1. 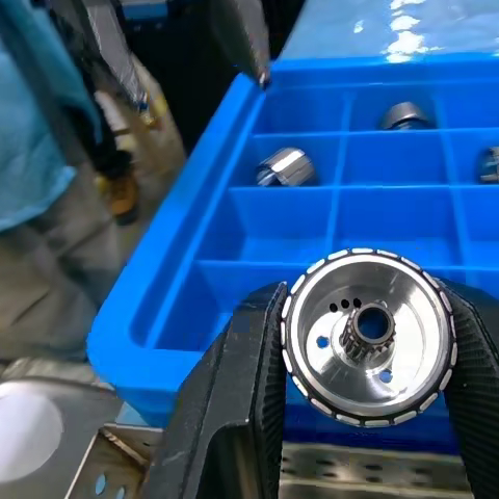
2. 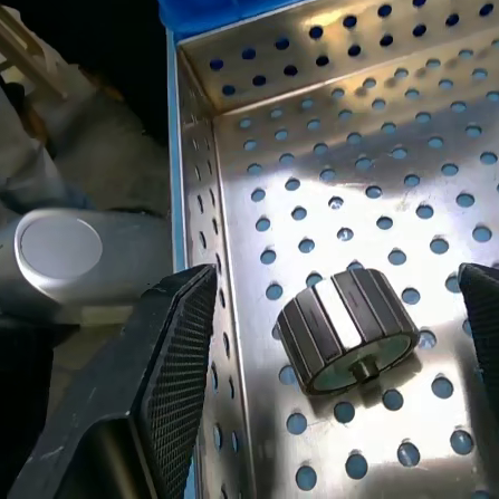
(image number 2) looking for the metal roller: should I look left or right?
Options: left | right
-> right
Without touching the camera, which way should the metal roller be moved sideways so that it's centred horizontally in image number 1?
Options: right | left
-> left
